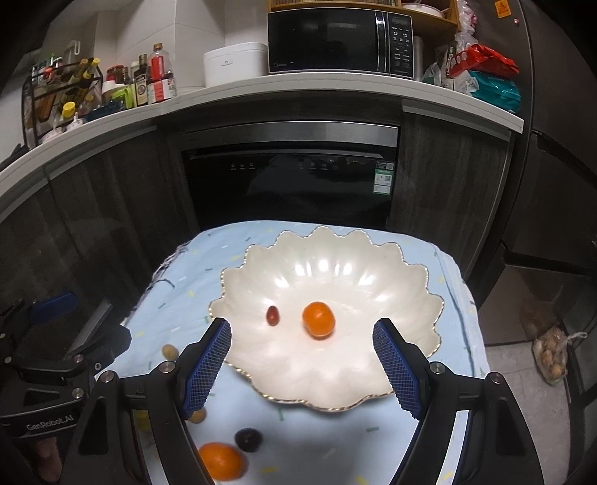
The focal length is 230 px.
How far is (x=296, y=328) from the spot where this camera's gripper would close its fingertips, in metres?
0.178

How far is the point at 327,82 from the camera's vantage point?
36.7 cm

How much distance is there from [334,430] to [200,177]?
2.193 ft

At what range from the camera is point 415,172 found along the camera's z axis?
18.86 inches

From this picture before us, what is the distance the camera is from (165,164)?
1.806 ft

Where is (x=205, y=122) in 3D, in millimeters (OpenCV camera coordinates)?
(-252, -353, 489)

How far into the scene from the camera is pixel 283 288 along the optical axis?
1.158ft

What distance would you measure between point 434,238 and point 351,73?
475mm

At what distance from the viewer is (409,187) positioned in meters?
0.503

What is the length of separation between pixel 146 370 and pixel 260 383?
7.24 inches

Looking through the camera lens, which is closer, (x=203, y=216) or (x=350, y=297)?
(x=350, y=297)

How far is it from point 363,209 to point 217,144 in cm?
41.8

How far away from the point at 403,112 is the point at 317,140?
212mm

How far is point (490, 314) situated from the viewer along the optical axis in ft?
1.806

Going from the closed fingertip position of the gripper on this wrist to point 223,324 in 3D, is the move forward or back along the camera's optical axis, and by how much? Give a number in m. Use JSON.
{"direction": "back", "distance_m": 0.026}

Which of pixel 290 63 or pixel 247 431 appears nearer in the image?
pixel 247 431

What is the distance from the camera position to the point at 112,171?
1.223 ft

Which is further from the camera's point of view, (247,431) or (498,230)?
(498,230)

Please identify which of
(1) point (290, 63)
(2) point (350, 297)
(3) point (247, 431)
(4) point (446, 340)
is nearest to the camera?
(3) point (247, 431)

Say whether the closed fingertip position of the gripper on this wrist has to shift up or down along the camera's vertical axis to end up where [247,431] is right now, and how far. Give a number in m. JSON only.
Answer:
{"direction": "down", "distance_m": 0.137}

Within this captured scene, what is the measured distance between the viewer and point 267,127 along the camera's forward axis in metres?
0.479

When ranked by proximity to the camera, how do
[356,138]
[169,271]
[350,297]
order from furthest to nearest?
1. [356,138]
2. [169,271]
3. [350,297]

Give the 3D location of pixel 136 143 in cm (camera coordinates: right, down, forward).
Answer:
(-42.0, -29.3, 42.3)

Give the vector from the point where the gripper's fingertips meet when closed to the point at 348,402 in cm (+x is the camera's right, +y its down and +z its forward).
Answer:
(4.0, 8.9, 4.1)

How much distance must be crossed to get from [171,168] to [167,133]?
11.3 cm

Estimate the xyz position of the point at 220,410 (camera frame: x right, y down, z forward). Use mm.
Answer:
(-93, 175, 210)

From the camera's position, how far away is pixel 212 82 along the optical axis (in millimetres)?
597
